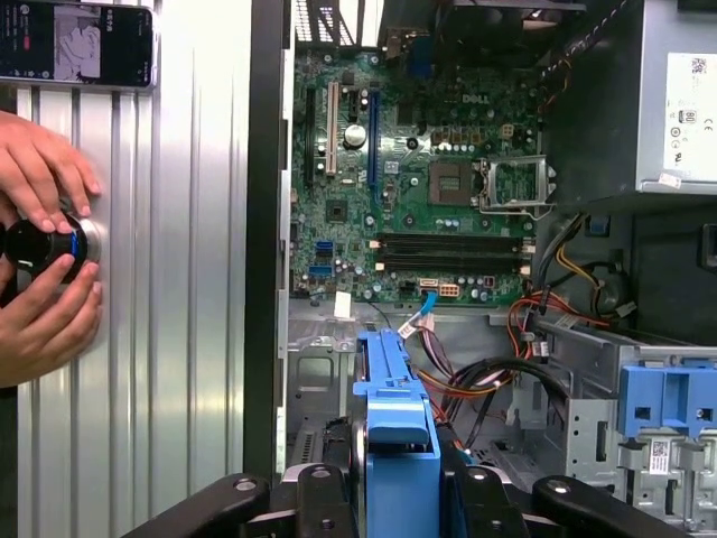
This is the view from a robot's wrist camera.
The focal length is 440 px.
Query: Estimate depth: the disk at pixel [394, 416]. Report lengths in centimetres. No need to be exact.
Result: 13 centimetres.
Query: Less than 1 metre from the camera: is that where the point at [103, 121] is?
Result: Yes.
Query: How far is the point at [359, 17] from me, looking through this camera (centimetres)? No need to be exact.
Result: 36 centimetres.
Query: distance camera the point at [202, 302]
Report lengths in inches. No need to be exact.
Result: 18 inches.
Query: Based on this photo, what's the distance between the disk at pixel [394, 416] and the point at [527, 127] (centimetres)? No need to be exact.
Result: 39 centimetres.
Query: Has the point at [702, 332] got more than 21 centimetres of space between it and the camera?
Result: Yes.
